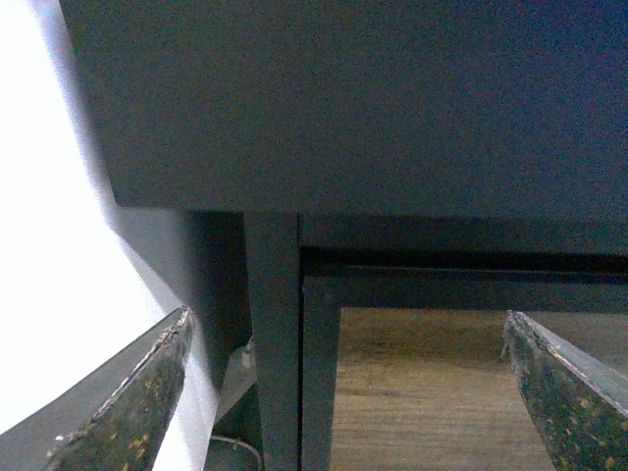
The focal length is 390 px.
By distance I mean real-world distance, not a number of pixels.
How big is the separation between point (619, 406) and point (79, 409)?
0.303 feet

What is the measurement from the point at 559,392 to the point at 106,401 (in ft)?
0.29

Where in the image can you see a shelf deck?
(342,98)

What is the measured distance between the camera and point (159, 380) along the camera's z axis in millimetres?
82

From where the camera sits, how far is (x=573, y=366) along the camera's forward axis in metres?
0.08

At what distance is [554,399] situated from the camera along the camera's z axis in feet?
0.27

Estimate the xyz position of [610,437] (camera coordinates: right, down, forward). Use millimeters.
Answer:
(53, 35, 69)

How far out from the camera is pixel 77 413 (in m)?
0.06

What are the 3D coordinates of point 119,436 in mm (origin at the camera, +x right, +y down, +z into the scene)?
(-35, 35, 70)

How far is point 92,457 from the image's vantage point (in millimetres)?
63

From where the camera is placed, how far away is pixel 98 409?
0.07 m

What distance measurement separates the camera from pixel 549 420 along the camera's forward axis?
8.4cm

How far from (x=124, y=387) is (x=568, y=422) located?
8.7 cm

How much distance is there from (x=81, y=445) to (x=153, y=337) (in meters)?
0.03

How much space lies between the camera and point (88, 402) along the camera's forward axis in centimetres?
6.6
